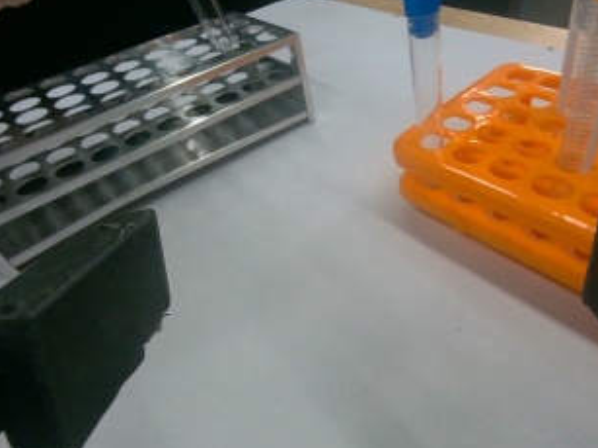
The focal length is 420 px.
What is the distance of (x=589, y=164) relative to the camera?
182 millimetres

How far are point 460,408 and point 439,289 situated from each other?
0.062 meters

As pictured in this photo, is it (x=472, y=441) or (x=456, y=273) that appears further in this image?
(x=456, y=273)

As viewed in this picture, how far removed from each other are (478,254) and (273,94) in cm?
19.4

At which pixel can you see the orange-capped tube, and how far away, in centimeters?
(597, 80), 16.2 centimeters

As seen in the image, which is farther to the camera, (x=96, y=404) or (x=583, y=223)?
(x=583, y=223)

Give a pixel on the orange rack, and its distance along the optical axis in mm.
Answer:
(558, 178), 186 mm

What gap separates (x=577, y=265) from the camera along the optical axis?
0.178 metres

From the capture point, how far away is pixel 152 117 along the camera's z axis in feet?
1.036

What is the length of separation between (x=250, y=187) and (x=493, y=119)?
0.168 meters

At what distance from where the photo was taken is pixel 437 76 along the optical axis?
20.1cm

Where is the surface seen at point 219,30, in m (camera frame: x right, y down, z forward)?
(-0.062, -0.154, 0.345)

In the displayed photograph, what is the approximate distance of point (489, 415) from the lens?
0.536 feet

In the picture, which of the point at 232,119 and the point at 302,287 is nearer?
the point at 302,287

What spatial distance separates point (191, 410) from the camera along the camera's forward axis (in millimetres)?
195

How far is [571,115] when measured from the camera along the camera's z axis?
17.7 cm

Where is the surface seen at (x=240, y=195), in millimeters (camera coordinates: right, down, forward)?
(-40, -20, 305)

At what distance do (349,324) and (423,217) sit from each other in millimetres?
86

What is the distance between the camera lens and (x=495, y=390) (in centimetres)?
17.0
